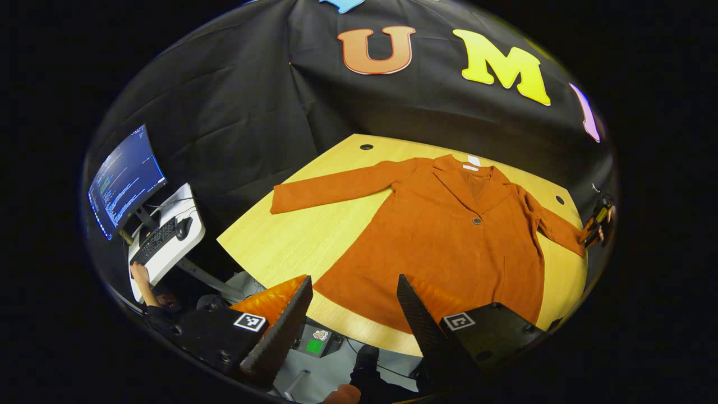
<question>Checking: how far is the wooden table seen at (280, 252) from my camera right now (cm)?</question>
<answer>34.0 cm</answer>
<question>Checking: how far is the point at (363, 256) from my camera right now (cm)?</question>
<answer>31.9 cm</answer>
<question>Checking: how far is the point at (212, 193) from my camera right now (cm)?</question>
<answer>72.3 cm</answer>
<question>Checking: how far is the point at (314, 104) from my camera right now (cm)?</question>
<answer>72.5 cm</answer>
